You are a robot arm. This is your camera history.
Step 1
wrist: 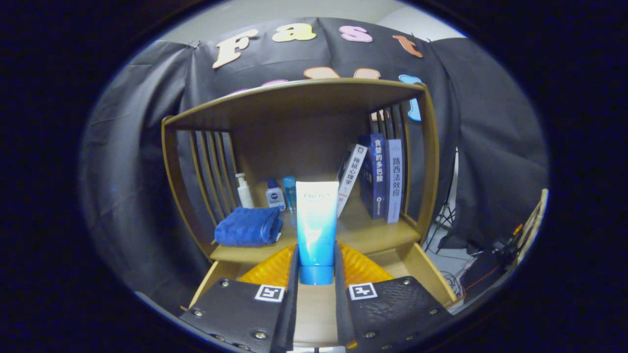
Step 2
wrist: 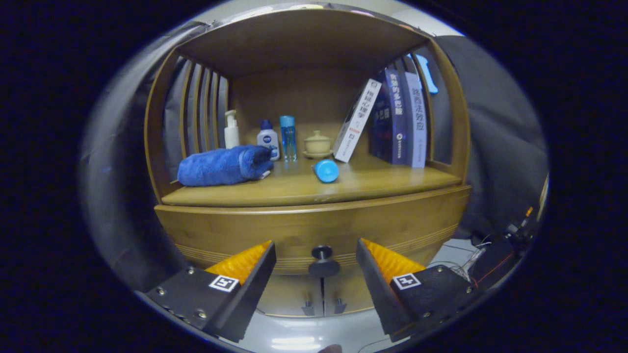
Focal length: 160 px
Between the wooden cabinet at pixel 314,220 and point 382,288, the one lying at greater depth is the wooden cabinet at pixel 314,220.
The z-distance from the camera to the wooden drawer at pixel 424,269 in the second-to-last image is 249 millimetres.
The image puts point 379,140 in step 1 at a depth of 374 millimetres.
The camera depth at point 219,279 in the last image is 63 millimetres.
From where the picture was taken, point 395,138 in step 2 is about 312 millimetres away.
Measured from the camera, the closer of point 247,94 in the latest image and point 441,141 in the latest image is point 247,94 in the latest image.
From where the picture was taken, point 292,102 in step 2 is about 458 millimetres away.
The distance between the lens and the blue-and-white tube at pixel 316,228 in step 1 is 127 millimetres.
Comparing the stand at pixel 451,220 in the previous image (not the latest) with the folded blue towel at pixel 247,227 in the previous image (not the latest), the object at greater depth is the stand.
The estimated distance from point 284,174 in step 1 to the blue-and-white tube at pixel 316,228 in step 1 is 500 millimetres.
